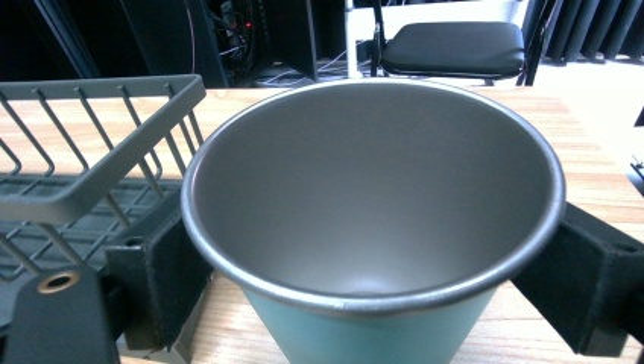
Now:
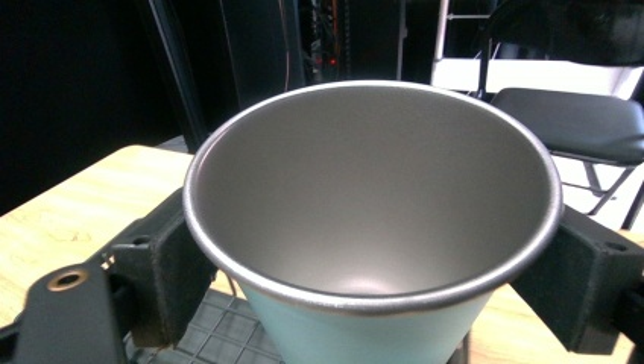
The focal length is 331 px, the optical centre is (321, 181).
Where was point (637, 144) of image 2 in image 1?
[514, 56]
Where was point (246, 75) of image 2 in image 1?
[149, 40]
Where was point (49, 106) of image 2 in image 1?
out of view
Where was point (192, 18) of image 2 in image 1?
out of view
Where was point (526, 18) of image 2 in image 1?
out of view
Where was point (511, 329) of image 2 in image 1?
hidden
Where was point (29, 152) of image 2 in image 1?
out of view
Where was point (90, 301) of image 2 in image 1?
on the gripper
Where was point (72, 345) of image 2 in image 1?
on the gripper
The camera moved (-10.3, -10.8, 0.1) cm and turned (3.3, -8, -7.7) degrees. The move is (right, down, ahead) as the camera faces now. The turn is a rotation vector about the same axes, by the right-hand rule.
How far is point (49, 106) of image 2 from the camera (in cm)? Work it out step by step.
In image 1: out of view, so can't triangulate
Depth by eye ≈ 103.1 cm
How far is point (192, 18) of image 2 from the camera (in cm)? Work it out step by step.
In image 1: out of view, so can't triangulate
Depth by eye ≈ 136.0 cm
